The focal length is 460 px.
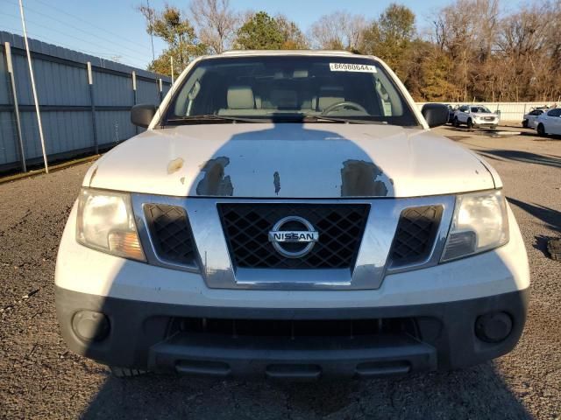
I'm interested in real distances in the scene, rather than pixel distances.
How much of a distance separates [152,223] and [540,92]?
194ft

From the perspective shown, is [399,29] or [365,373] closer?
[365,373]

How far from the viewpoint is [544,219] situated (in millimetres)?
5969

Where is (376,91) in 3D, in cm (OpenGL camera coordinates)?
(72, 89, -346)

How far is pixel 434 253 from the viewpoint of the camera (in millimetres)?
1811

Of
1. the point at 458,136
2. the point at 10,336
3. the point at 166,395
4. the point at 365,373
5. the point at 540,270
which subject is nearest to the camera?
the point at 365,373

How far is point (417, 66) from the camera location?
186ft

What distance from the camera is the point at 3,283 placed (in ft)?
12.1

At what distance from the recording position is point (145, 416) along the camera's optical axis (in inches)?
82.9

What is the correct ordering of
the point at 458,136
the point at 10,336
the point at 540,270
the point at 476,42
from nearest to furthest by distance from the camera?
the point at 10,336 < the point at 540,270 < the point at 458,136 < the point at 476,42

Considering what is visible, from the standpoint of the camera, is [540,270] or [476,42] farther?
[476,42]

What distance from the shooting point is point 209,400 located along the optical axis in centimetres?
224

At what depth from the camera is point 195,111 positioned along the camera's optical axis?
3.29 m

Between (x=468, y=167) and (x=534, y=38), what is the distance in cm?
6018

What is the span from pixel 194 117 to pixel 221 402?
175 centimetres

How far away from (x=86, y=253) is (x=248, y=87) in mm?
1947

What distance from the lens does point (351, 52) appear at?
3836mm

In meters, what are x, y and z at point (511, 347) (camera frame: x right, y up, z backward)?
(0.96, -0.57, -1.90)

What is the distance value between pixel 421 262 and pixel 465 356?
424 millimetres

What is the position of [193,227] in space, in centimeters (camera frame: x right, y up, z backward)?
(-34, -7, -178)

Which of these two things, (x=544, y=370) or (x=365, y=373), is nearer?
(x=365, y=373)

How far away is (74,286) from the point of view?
72.0 inches

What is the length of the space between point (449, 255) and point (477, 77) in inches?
2327
